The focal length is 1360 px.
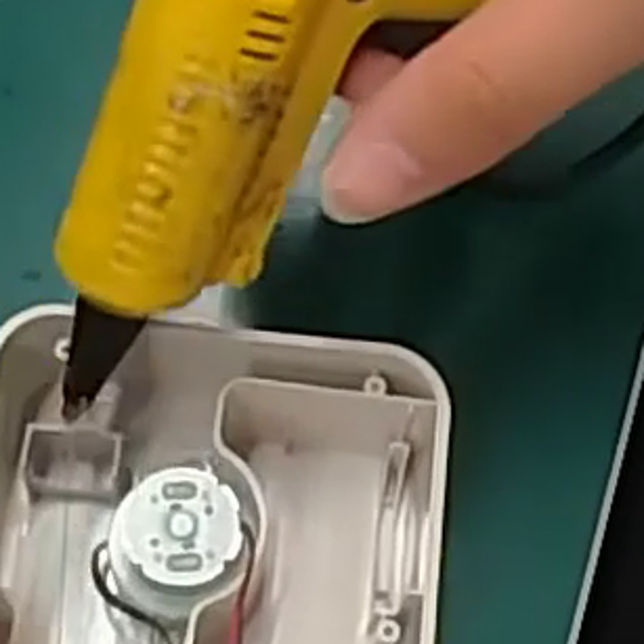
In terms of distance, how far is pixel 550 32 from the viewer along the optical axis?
24.0 cm

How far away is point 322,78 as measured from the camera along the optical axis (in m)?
0.260

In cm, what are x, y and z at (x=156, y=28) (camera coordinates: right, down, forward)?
(-2.8, -5.0, 23.5)

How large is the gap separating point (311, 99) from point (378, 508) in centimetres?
9.7

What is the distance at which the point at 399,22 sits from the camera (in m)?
0.264

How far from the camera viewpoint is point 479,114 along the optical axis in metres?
0.246

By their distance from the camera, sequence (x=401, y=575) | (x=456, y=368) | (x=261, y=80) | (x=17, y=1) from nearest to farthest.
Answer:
(x=261, y=80) < (x=401, y=575) < (x=456, y=368) < (x=17, y=1)

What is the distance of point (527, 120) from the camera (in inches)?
9.76

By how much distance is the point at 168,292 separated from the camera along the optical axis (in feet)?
0.845

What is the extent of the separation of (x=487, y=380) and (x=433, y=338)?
0.017 metres

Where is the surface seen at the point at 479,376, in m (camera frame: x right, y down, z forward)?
(0.038, 0.013, 0.333)

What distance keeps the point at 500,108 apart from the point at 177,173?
0.058 m

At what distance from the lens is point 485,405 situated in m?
0.332

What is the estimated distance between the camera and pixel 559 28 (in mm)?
239

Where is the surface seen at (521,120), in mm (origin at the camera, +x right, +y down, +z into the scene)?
(35, -36, 248)

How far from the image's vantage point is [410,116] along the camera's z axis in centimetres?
24.7

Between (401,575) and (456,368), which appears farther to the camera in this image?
(456,368)

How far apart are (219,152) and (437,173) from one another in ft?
0.133

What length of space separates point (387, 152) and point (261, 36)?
33 millimetres

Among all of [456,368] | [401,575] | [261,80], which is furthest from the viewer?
[456,368]

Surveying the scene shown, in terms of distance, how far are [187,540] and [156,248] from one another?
0.202 ft
